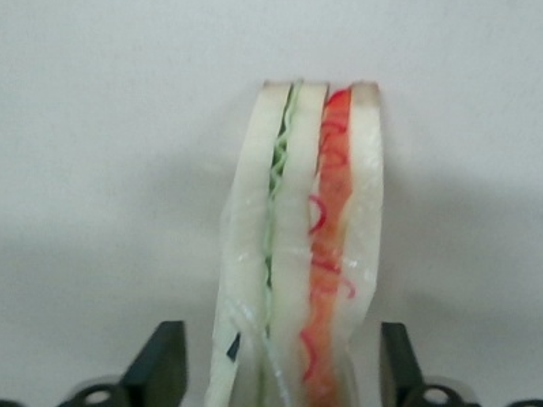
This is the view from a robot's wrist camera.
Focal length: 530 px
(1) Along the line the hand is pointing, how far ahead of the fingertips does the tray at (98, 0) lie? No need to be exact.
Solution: About 0.06 metres.
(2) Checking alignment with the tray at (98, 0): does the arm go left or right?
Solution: Left.
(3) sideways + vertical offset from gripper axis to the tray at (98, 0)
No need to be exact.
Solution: Left 0.08 metres, up 0.11 metres.
